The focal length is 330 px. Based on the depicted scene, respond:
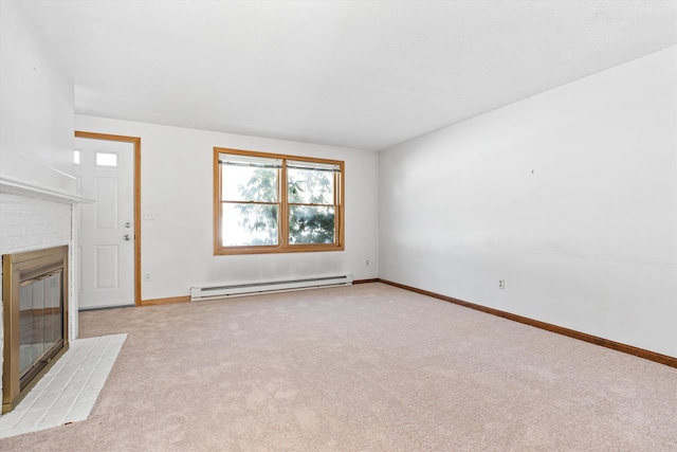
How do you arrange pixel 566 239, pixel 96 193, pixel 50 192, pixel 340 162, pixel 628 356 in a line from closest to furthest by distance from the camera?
pixel 50 192 < pixel 628 356 < pixel 566 239 < pixel 96 193 < pixel 340 162

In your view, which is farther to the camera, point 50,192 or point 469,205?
point 469,205

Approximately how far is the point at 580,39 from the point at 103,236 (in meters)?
5.27

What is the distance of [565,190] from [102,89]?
15.3ft

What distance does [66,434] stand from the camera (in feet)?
5.42

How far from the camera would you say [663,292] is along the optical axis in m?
2.54

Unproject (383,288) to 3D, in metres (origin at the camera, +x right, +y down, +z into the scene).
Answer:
(0.75, 1.04, 5.43)

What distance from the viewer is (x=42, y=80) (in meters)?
2.42

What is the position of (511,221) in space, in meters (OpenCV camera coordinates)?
(1.96, -0.05, 3.69)

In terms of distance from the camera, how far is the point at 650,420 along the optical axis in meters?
1.77

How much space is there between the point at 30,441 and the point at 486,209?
14.0ft

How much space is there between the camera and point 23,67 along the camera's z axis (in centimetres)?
213

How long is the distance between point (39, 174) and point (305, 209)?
3588 millimetres

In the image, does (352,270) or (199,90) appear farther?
(352,270)

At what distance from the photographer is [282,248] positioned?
5250mm

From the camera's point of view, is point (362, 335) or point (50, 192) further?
point (362, 335)

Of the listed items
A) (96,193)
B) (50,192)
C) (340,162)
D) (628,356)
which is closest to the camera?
(50,192)

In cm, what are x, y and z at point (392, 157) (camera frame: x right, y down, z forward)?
(95, -120, 568)

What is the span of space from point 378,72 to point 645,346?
3.16 metres

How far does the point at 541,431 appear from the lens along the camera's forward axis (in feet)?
5.49

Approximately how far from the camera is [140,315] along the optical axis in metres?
3.80

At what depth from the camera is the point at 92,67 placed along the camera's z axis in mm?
2811

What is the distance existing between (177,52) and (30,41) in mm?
898
